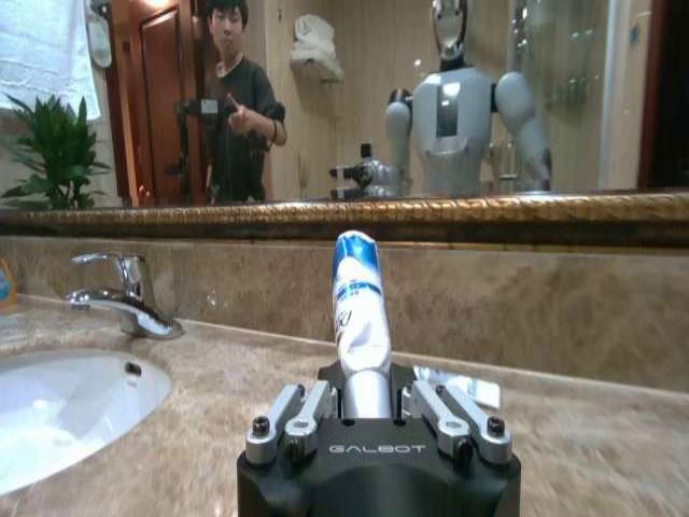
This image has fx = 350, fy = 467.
Relative to the camera, pixel (x=641, y=421) sits at a depth of thirty-five centimetres.
The depth of pixel (x=108, y=220) is eighty-two centimetres.
The camera is separated from pixel (x=475, y=298) by forty-eight centimetres.
In this image, the depth of pixel (x=362, y=28) is roughly two hundred sixty centimetres.
From where the picture was taken, pixel (x=345, y=157) is about two hundred fifty-eight centimetres away.
Pixel (x=309, y=237) sits fifty-nine centimetres from the camera.
Taking depth into account, pixel (x=475, y=298) and pixel (x=108, y=220) are eighty-two centimetres apart.
